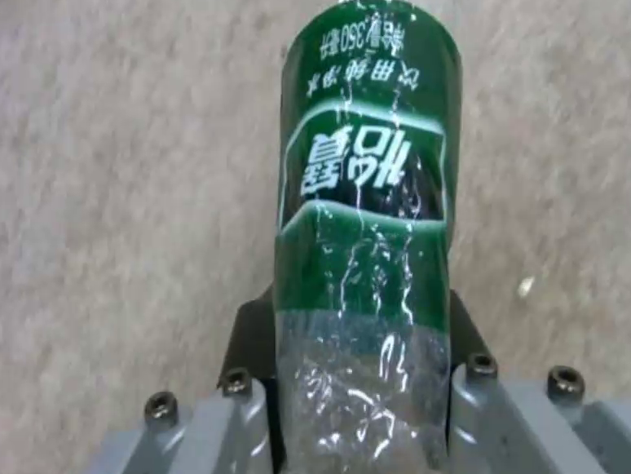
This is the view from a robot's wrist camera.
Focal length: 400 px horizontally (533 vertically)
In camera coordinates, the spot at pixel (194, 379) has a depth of 14.5 cm.
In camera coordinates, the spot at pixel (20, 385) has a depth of 14.4 cm.
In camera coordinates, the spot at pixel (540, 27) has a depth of 19.2 cm.
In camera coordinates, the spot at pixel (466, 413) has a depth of 8.7 cm.
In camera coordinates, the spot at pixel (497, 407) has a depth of 8.0 cm.
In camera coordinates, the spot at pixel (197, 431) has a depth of 7.4 cm.
